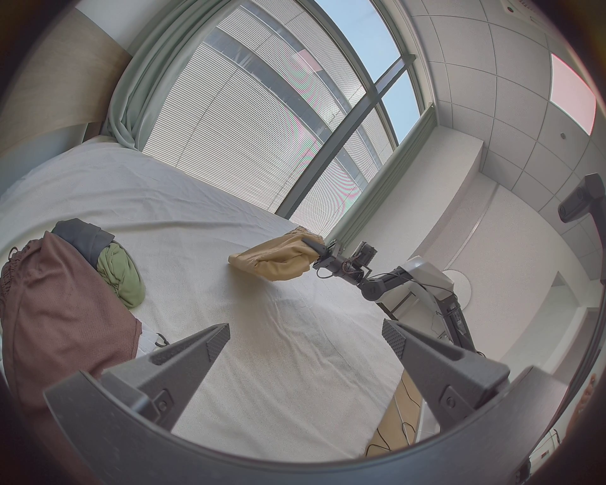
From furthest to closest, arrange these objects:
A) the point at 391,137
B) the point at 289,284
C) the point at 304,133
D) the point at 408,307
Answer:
the point at 408,307 > the point at 391,137 > the point at 304,133 > the point at 289,284

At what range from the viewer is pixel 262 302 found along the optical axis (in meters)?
0.47

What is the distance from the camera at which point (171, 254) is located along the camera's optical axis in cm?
36.4

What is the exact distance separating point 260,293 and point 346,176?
1679 millimetres

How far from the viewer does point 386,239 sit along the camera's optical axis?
2028 mm

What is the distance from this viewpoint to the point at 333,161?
1.55m

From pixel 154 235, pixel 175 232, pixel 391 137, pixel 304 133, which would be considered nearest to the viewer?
pixel 154 235

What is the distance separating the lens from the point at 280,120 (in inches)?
43.62

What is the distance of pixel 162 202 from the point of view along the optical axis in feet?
1.60

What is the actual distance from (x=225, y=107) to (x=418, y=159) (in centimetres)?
248.5

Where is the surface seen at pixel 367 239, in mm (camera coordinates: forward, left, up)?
(2168, -907, 48)

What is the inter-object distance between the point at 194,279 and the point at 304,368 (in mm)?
358

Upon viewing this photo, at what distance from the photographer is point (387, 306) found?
2345 millimetres

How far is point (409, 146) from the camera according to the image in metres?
1.78

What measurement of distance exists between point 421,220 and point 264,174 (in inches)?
76.36

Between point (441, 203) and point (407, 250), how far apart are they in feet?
2.53

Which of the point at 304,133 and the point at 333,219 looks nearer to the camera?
the point at 304,133

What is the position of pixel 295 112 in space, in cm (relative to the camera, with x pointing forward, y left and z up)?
(112.3, 5.4, 106.5)

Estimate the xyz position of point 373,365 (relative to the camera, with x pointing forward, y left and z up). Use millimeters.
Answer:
(499, -271, -465)

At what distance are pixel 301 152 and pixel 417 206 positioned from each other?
162.7cm

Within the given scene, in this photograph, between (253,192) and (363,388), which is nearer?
(363,388)

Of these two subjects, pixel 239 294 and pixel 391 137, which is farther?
pixel 391 137

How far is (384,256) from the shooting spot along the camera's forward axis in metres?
2.00
